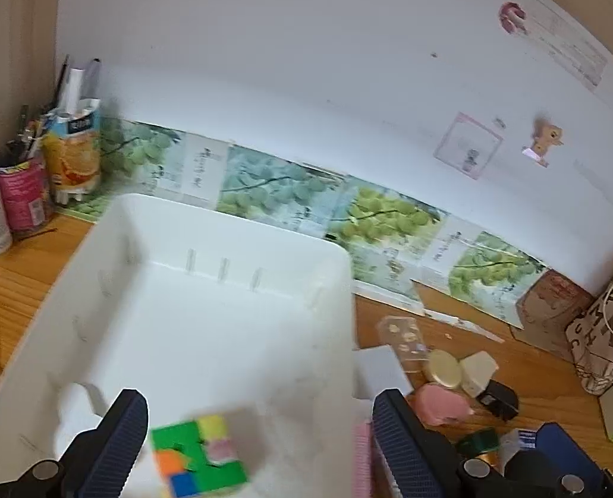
How far back from the lens is the spot at x=297, y=298? Answer: 41.1 cm
Does the camera see the spot at x=71, y=197 from a shorter distance than the spot at x=272, y=401? Write 1 for yes and 0 for no. Answer: 0
How far is the spot at x=494, y=382 from me, looking through this camera? Answer: 39.4 cm
In terms of depth, which comes first from the camera: the spot at x=388, y=174 or the spot at x=169, y=274? Answer: The spot at x=169, y=274
Tell me the distance from the viewpoint to the spot at x=130, y=53. Answer: 37.3 cm
What distance is there between the spot at x=71, y=197 and the spot at x=297, y=298? Answer: 32.4 cm
